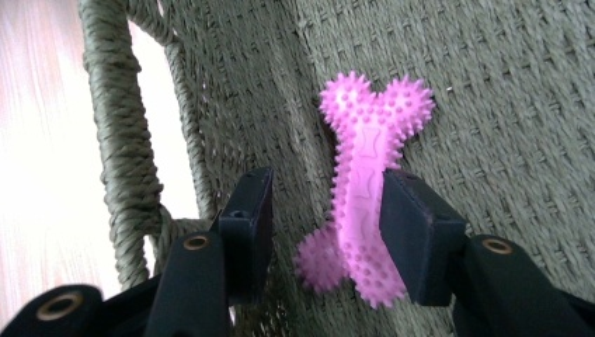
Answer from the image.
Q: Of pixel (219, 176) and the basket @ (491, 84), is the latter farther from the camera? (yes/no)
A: Yes
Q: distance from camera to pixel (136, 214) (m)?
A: Depth: 0.080 metres.
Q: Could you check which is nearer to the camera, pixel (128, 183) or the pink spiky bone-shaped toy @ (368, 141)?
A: That would be pixel (128, 183).
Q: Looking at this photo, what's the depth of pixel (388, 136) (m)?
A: Pixel (388, 136) sits about 0.146 metres away.
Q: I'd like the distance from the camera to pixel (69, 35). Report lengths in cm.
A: Somewhere near 25.3 centimetres.
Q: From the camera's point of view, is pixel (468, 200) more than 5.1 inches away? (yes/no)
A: Yes
